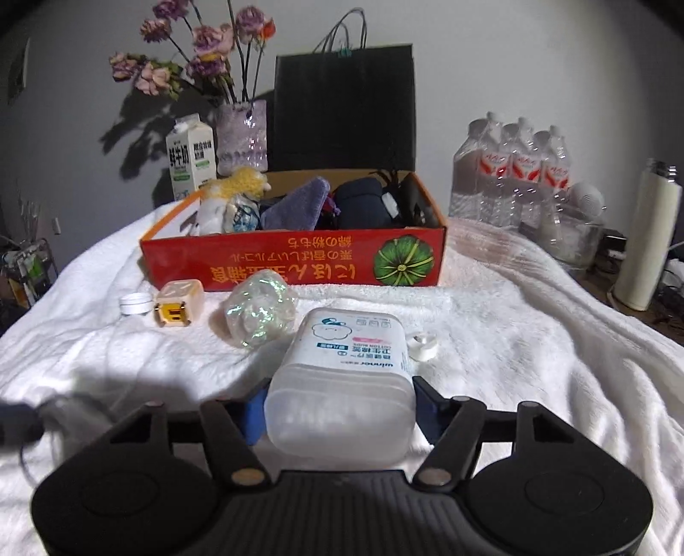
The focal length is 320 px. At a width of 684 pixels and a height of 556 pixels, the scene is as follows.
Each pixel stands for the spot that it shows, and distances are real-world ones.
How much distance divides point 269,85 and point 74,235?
3.746 ft

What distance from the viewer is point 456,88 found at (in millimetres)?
455

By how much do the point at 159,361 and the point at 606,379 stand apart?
1.130 feet

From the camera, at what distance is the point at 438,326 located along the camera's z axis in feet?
0.85

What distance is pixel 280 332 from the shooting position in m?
0.24

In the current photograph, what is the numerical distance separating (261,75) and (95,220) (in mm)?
879

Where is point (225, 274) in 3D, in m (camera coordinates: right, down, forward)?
(-0.124, -0.035, 0.314)

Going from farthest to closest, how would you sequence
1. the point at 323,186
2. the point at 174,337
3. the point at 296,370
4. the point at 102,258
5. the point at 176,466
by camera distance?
the point at 102,258 → the point at 323,186 → the point at 174,337 → the point at 296,370 → the point at 176,466

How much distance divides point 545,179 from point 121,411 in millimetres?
668

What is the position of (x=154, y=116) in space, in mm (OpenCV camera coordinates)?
(-521, -530, 644)

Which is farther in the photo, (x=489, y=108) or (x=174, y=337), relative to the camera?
(x=489, y=108)

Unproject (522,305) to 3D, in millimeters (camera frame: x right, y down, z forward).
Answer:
(166, -3, 263)

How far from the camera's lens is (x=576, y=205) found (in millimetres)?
448

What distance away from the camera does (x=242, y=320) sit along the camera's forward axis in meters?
0.23

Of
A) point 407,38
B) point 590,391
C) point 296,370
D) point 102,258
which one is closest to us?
point 296,370

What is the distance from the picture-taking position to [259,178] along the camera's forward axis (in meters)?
0.41

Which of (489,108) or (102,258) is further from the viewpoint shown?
(489,108)

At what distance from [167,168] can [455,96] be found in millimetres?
741

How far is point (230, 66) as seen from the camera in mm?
438

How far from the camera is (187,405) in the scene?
0.19m

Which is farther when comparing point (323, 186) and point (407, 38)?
point (407, 38)

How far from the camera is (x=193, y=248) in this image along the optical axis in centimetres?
29.4

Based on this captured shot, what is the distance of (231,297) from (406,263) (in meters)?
0.16
